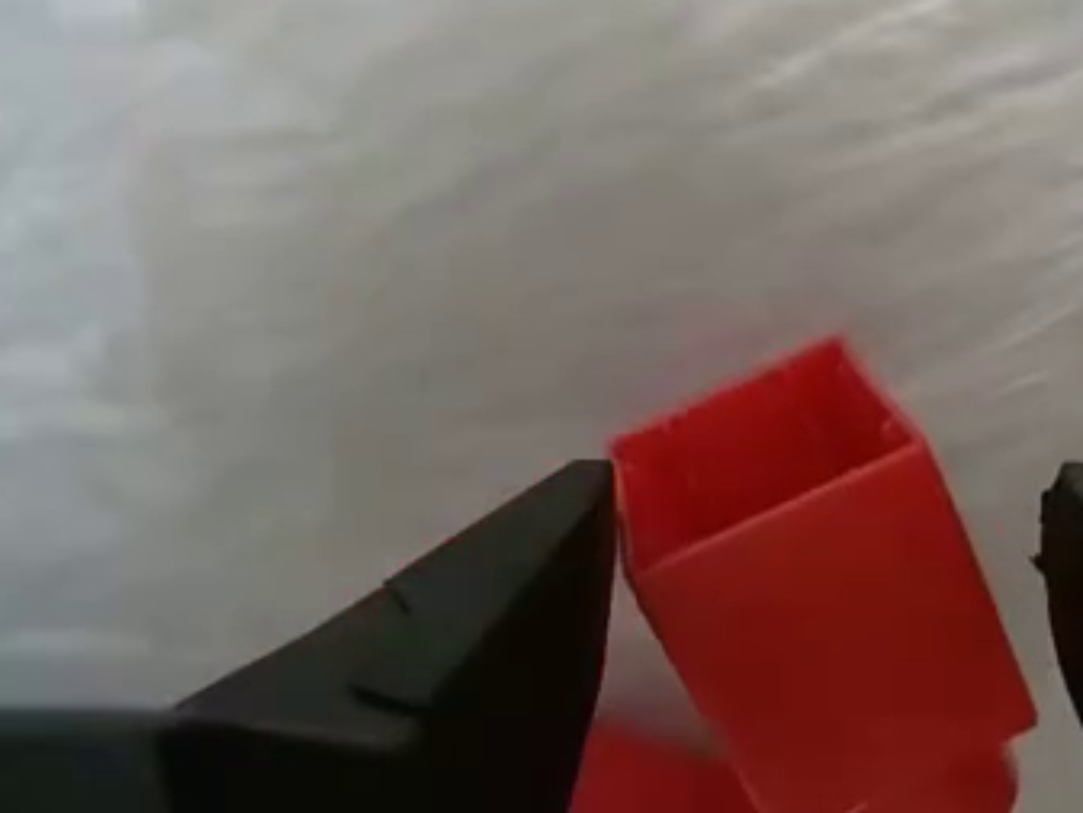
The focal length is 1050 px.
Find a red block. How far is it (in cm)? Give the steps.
Position in the image: (798, 554)
Edges: (696, 696), (974, 562)
Apparent size = sqrt((974 - 696)^2 + (696 - 562)^2) = 309 px
True size ≈ 3.0 cm
Depth = focal length * true size / apparent size = 1050 * 3.0 / 309 = 10.2 cm
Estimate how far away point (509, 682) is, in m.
0.073
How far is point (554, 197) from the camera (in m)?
0.114
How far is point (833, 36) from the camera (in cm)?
11.2
